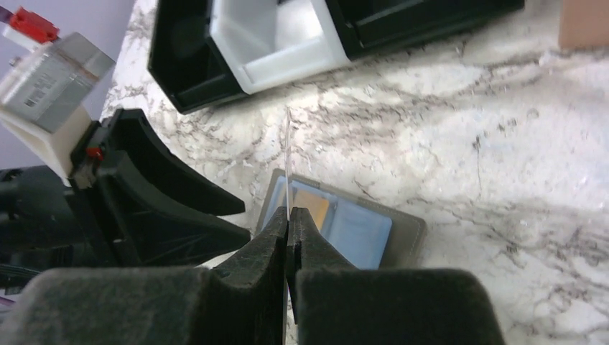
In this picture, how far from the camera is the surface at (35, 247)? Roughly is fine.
20 cm
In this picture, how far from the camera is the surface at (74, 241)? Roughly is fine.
20 cm
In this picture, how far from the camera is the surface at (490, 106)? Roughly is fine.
21 cm
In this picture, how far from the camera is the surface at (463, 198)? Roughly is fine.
21 cm
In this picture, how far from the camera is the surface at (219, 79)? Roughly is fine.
33 cm
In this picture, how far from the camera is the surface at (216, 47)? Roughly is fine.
30 cm
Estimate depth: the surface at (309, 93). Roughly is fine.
31 cm
